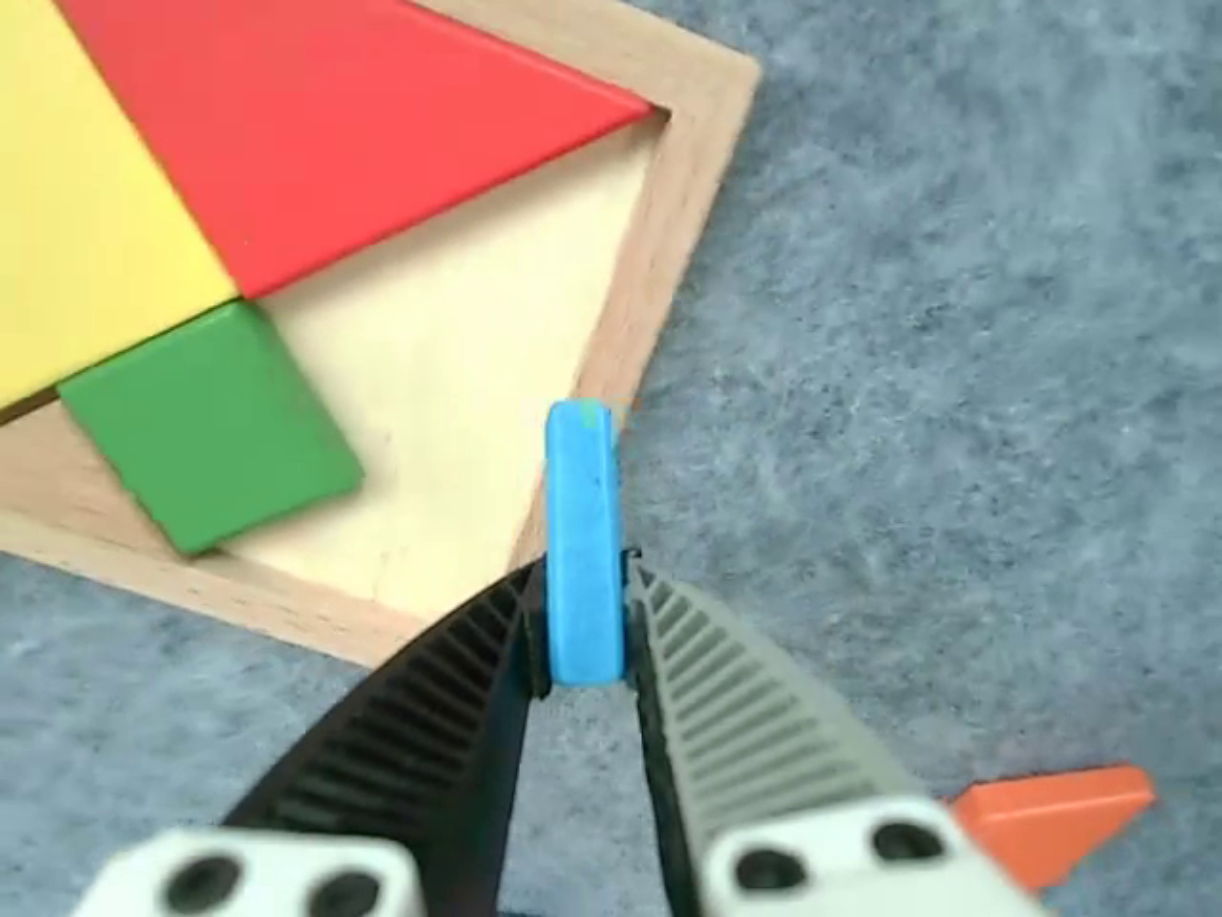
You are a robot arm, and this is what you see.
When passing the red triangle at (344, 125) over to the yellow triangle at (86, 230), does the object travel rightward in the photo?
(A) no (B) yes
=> A
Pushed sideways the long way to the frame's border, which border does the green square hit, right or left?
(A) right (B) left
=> A
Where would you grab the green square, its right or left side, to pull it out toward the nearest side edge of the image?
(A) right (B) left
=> B
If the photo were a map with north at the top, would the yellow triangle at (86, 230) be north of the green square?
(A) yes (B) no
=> A
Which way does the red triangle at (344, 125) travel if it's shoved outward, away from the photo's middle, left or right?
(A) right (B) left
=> B
